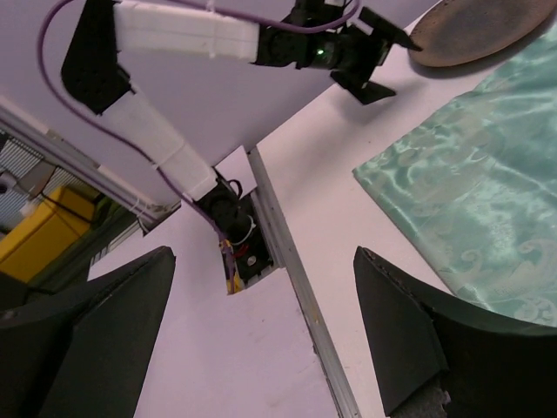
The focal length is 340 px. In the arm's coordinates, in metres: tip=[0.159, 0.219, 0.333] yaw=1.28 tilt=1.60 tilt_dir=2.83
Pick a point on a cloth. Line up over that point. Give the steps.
Cloth: at (466, 185)
Where the gripper would land: (443, 401)
Offset right in the image ≈ 0.107 m
Offset up in the image ≈ 0.251 m
Image right, in the arm's axes = (cos(yaw), sin(yaw)) = (cos(1.28), sin(1.28)) = (0.287, 0.958)
Image up, in the arm's axes = (-sin(yaw), cos(yaw)) = (-0.958, 0.287)
Move = offset right × image right + offset up × image up = 0.107 × (0.287, 0.958) + 0.251 × (-0.958, 0.287) = (-0.210, 0.175) m
New position = tip + move = (0.159, 0.219) + (-0.210, 0.175) = (-0.051, 0.394) m
Distance to move = √((-0.210)² + 0.175²) = 0.273 m
Lined up to begin with (within 0.02 m)? 0.273 ≥ 0.02, so no
